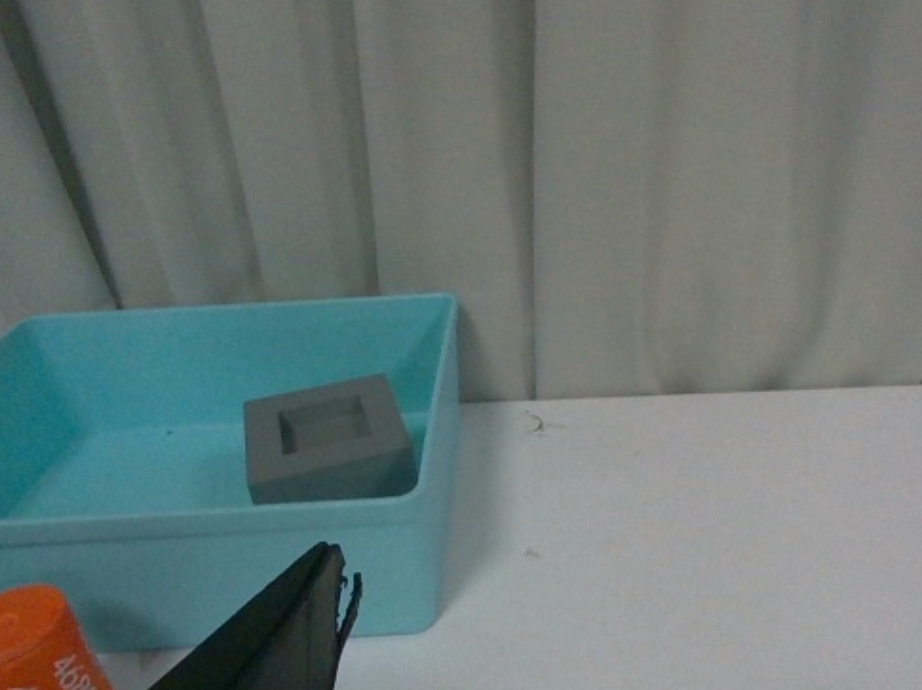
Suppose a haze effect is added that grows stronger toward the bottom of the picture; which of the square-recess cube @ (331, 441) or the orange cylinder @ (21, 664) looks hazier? The orange cylinder
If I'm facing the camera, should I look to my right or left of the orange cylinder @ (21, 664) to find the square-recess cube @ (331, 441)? Left
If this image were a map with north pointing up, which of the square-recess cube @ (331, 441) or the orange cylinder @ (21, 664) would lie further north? The square-recess cube
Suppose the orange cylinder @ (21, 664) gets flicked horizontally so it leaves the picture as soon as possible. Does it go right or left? Left
